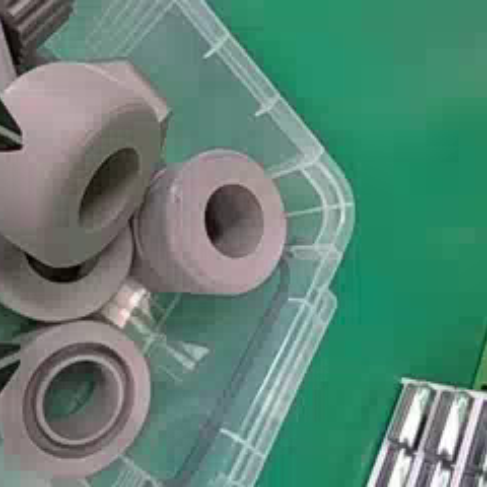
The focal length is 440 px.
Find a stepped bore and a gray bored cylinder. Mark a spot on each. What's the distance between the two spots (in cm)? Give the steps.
Stepped bore: pixel (128, 400), depth ~ 30.1 cm
Gray bored cylinder: pixel (183, 238), depth ~ 27.0 cm
Offset across the image ~ 11.8 cm
Depth offset = 30.1 - 27.0 = 3.1 cm
Distance = sqrt(offset across the image**2 + depth offset**2) = sqrt(11.8**2 + 3.1**2) = 12.2 cm
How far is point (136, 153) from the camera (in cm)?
23.4
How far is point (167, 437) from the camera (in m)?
0.29
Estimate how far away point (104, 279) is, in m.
0.29
